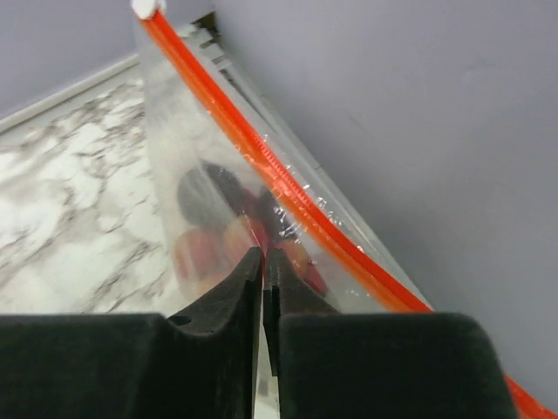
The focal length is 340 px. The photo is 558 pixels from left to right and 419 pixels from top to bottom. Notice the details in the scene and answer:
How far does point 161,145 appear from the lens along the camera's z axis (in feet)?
1.18

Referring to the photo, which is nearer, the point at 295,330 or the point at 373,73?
the point at 295,330

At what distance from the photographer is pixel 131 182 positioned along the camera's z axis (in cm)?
36.4

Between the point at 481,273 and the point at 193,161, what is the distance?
267mm

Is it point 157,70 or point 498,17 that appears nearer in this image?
point 498,17

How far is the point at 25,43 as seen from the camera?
34.3cm

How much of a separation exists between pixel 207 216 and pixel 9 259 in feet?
0.70

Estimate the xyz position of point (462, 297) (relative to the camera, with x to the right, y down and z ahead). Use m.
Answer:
(0.166, 0.079, 0.311)

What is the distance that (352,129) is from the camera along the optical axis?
318 mm

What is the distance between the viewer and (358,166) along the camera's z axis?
34.4 cm

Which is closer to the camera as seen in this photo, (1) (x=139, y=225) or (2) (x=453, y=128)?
(2) (x=453, y=128)

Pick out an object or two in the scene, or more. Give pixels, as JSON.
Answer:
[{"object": "clear zip-top plastic bag", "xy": [188, 131]}]

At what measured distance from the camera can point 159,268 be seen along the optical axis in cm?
33.8

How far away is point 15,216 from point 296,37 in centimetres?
33.2

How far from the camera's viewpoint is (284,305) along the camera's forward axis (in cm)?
8.4

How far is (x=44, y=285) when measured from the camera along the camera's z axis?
0.33 m

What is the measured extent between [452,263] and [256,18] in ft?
1.01

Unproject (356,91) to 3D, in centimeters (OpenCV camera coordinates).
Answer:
(6.2, -9.9, 28.2)
